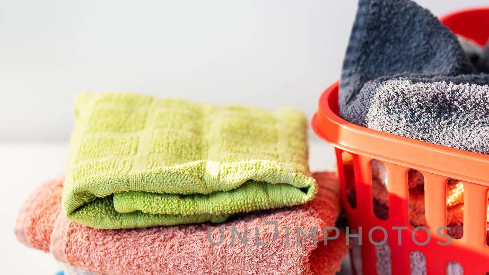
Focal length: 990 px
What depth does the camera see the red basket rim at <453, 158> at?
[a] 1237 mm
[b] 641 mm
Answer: b
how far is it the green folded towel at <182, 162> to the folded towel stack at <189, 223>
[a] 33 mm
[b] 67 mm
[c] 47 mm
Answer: c
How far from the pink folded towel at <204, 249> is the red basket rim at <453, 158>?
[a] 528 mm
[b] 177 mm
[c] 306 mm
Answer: b
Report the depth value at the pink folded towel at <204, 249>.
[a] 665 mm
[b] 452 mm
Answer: a
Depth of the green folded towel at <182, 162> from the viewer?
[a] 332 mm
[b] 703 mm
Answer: b
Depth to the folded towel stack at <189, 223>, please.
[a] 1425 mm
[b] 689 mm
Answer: b
